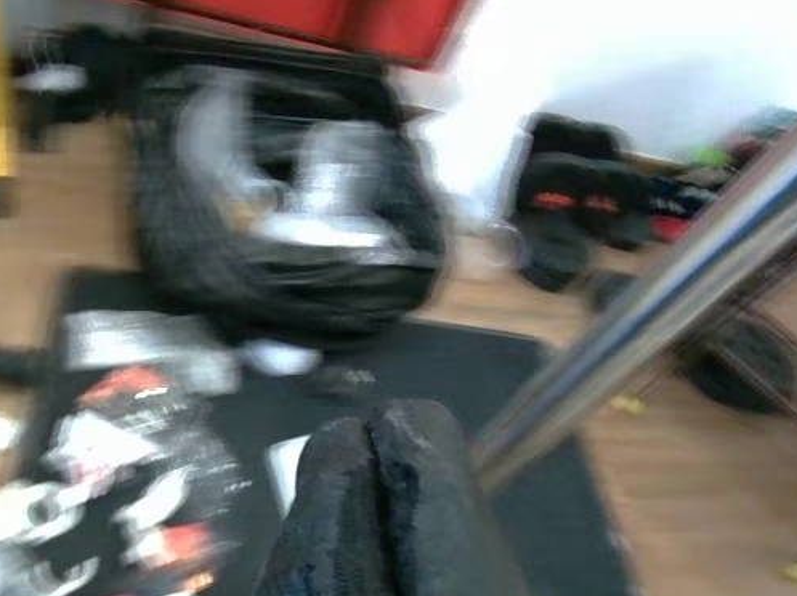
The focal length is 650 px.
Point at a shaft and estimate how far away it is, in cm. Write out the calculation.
Location: (666, 284)
Endpoints: (648, 268), (697, 321)
Span in pixels = √((697 − 648)² + (321 − 268)²) = 72 px
Physical span ≈ 1.9 cm
Depth = focal length × physical span ÷ span in pixels = 650 × 1.9 ÷ 72 = 17.2 cm
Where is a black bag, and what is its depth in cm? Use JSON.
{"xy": [295, 202], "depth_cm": 100.5}
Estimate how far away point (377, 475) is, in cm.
8.1
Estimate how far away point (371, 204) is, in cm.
105.7
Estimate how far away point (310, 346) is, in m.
0.962
